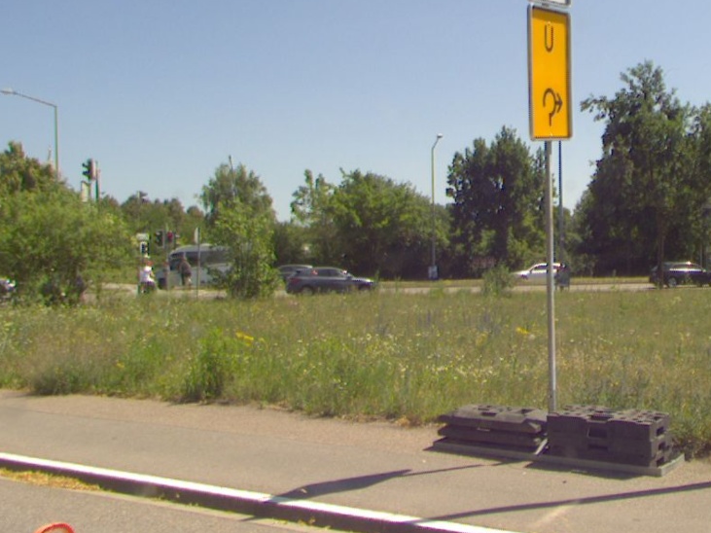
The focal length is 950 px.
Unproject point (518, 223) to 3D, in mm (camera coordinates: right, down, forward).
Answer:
(12325, -3122, 70453)

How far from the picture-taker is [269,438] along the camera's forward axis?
26.7 ft

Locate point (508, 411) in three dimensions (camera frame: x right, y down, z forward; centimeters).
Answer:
(117, 107, 721)

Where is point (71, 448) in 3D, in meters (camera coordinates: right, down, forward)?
(-2.26, 1.42, 8.14)

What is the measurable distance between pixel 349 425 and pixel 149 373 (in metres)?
3.46

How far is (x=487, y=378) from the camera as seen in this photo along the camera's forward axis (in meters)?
10.5

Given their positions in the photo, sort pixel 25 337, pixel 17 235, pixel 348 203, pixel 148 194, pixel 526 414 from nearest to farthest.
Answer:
pixel 526 414 → pixel 25 337 → pixel 17 235 → pixel 148 194 → pixel 348 203

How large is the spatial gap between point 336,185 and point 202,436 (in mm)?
61741

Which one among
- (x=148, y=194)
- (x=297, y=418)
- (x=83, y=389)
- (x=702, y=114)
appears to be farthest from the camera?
(x=148, y=194)

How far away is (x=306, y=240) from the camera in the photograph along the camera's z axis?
72.1m

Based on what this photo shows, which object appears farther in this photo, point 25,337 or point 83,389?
point 25,337

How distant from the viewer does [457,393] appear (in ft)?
29.4

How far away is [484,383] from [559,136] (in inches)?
145

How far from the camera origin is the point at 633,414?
280 inches

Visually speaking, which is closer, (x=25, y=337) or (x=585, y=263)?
(x=25, y=337)

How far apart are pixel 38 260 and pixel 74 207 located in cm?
193

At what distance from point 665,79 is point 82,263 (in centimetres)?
2967

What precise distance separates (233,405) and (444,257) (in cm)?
6672

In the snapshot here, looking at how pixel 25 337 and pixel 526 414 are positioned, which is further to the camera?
pixel 25 337

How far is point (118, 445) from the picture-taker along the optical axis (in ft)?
26.8

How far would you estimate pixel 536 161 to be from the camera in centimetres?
7051

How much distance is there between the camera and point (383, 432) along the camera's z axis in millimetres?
8111

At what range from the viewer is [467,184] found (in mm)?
70359
